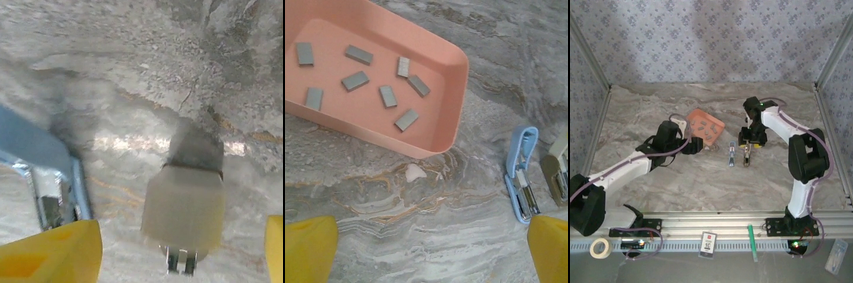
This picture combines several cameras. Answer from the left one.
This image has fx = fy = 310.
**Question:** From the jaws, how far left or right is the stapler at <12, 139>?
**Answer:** left by 54 mm

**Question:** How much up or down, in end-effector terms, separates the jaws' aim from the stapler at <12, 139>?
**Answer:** up by 23 mm

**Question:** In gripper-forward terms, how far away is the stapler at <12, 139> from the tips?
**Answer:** roughly 16 mm

